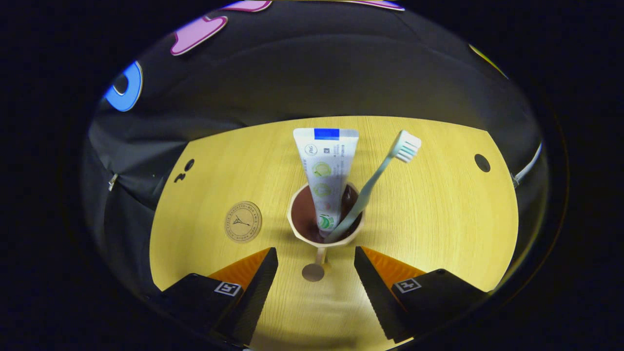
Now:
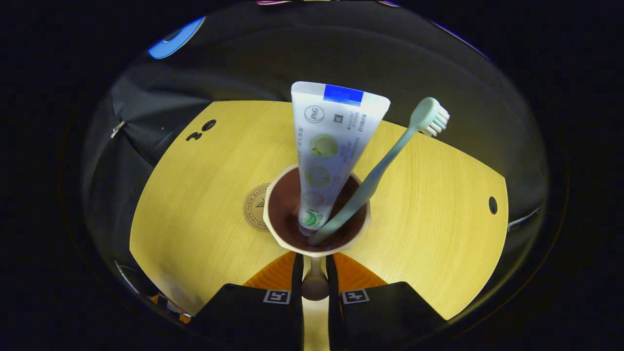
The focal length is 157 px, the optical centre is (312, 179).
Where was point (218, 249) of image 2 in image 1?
[215, 267]
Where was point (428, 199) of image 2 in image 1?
[396, 180]
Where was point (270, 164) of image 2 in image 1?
[240, 186]
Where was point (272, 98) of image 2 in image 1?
[234, 127]
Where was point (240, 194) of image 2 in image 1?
[222, 217]
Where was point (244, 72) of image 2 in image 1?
[201, 113]
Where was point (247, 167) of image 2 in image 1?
[224, 193]
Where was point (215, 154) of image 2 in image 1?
[199, 188]
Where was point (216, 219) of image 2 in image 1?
[209, 242]
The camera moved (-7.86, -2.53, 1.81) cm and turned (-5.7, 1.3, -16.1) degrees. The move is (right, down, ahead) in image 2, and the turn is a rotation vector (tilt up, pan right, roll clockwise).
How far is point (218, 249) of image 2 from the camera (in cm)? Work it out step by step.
Same point in image 1: (215, 267)
Lens distortion: too large to triangulate
Depth ≈ 21.9 cm
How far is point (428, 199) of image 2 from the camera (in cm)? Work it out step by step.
Same point in image 1: (396, 180)
Lens distortion: too large to triangulate
Depth ≈ 23.2 cm
